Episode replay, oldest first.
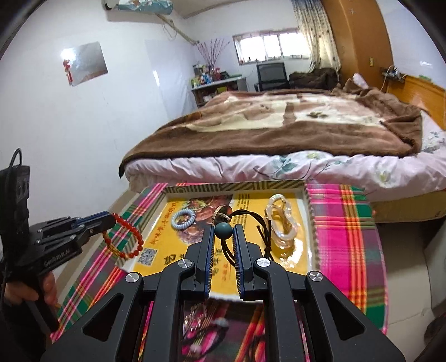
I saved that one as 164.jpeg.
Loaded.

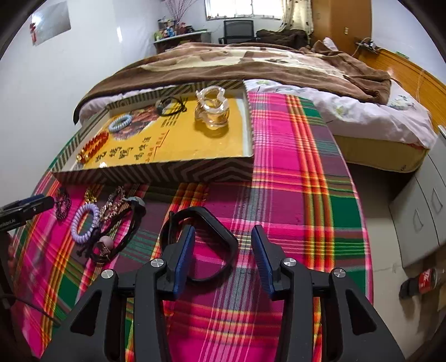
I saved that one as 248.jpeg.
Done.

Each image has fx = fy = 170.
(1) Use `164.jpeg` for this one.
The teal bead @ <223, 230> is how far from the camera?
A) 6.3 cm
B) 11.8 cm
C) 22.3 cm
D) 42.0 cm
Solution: B
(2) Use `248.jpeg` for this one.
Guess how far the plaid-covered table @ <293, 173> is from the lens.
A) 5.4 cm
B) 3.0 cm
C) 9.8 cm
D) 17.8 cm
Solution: D
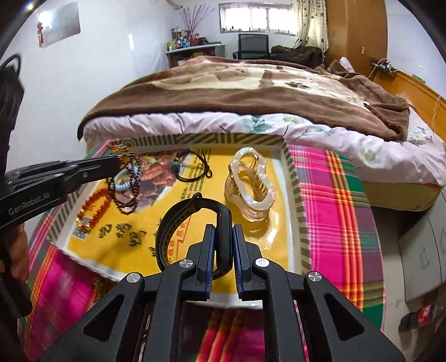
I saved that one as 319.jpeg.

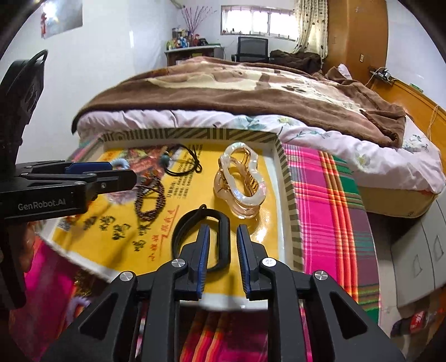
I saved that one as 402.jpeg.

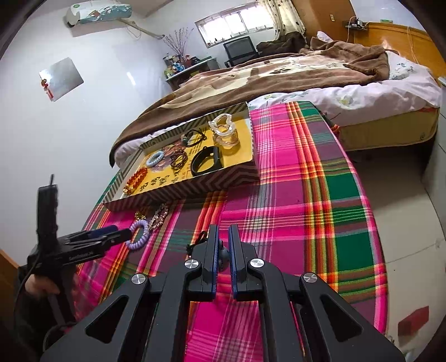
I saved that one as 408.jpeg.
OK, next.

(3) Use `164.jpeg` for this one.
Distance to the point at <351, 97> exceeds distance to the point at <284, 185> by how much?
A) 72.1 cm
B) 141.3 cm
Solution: A
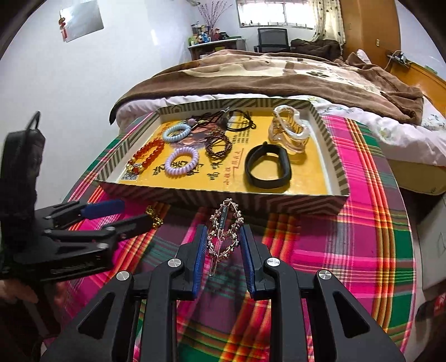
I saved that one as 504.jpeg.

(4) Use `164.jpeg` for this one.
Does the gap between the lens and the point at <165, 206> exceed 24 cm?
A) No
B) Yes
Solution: B
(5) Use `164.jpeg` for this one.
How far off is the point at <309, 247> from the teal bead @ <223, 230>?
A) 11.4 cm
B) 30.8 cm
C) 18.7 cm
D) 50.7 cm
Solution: C
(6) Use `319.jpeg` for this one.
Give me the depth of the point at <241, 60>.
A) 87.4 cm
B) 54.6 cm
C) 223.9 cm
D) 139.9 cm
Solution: D
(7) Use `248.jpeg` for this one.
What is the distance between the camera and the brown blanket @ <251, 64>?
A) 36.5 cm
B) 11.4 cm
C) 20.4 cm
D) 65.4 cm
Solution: D
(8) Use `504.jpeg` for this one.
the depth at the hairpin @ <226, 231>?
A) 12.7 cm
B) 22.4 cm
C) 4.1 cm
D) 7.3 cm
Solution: A
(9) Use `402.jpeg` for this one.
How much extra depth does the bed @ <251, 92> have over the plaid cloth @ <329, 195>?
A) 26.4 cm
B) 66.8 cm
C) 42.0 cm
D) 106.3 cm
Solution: C
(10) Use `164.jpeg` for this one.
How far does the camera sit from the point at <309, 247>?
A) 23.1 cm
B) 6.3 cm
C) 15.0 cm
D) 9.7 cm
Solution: A
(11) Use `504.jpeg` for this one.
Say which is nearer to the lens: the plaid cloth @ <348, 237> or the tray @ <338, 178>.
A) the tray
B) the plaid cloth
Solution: B
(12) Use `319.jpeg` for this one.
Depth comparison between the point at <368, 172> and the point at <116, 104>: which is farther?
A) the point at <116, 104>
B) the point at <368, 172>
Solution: A
